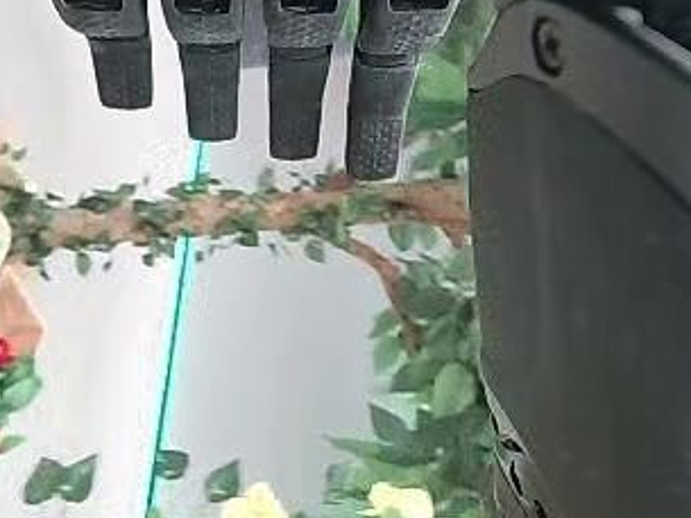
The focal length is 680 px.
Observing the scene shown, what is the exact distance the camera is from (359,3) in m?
0.150

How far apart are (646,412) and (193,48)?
11.4 cm

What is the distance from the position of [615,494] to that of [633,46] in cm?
5.0

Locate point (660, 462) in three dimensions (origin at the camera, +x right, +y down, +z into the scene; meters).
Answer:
(0.031, 0.020, 0.077)

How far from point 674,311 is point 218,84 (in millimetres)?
119

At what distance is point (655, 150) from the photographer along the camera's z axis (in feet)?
0.210

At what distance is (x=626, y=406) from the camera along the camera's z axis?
0.078 meters

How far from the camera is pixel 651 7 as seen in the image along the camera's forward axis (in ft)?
0.210

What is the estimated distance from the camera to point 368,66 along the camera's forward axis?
158 millimetres

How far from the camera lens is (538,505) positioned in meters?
0.108

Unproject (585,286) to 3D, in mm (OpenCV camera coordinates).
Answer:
(25, 3, 79)

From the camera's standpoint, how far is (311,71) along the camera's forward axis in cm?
15.7

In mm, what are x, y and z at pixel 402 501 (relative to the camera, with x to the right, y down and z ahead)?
(27, 124, 381)

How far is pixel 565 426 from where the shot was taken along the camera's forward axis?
92 mm

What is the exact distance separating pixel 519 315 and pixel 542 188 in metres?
0.021

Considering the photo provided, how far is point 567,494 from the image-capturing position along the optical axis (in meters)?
0.097

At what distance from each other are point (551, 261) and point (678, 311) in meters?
0.019
